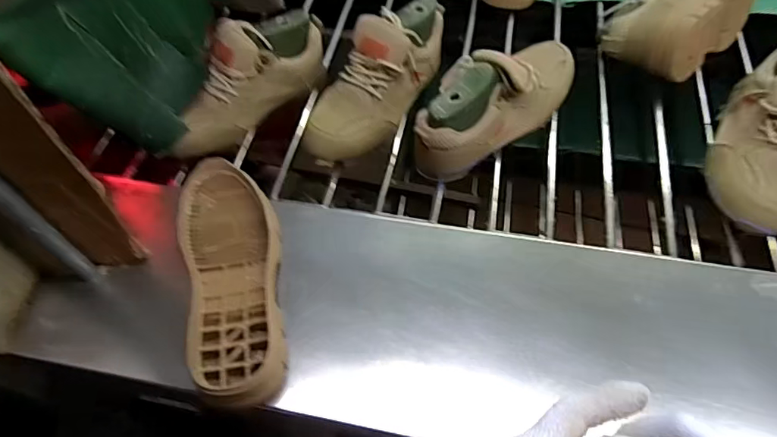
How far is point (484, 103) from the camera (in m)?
0.565
